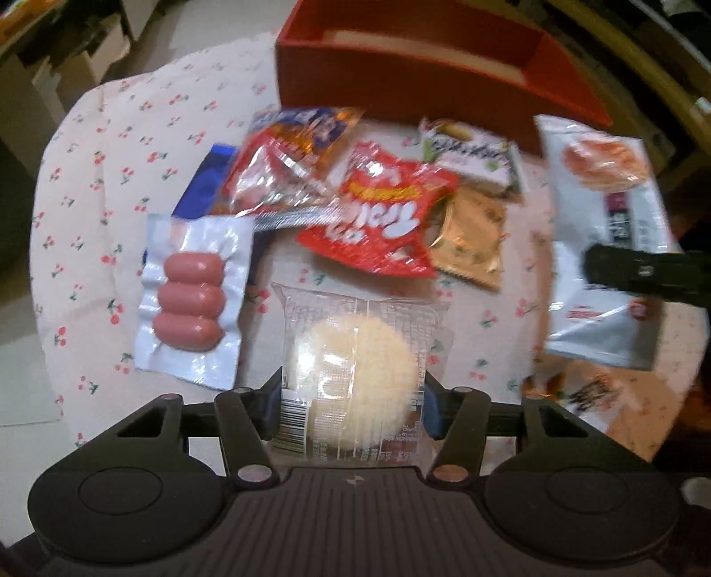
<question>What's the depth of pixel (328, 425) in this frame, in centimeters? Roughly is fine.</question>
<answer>12</answer>
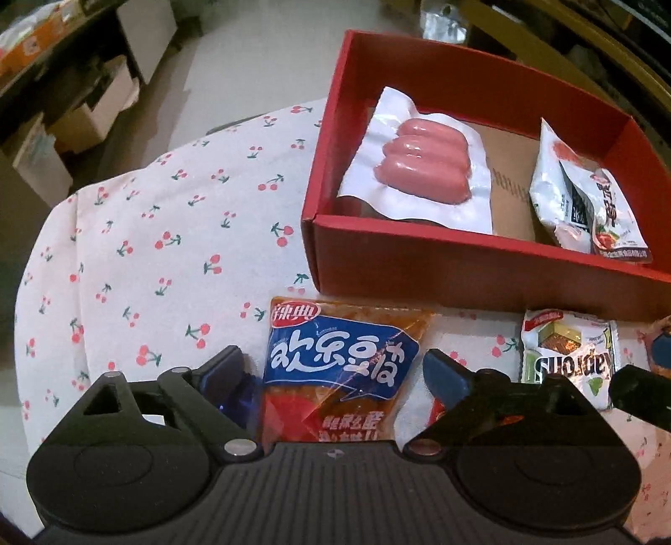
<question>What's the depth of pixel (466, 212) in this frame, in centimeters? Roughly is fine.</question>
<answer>13</answer>
